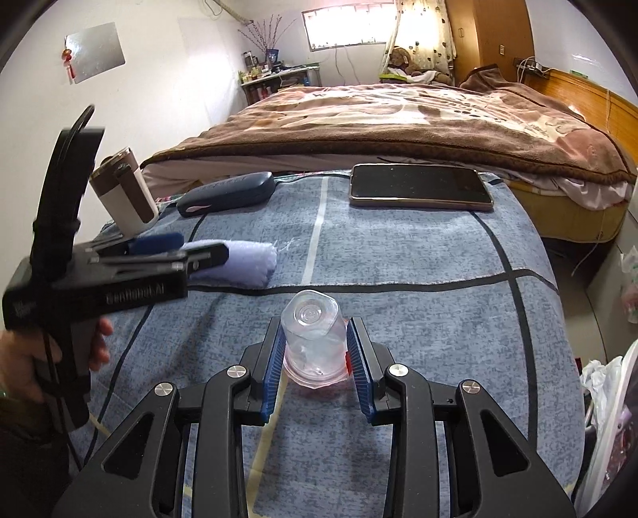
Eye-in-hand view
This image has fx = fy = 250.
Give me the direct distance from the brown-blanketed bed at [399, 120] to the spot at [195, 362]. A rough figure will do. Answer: 32 in
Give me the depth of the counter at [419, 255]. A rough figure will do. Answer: 7 in
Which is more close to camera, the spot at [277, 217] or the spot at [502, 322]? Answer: the spot at [502, 322]
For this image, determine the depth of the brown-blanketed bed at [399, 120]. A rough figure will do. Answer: 25 in
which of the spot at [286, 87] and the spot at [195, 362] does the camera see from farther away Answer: the spot at [286, 87]
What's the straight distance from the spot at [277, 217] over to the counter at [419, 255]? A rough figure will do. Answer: 6 in
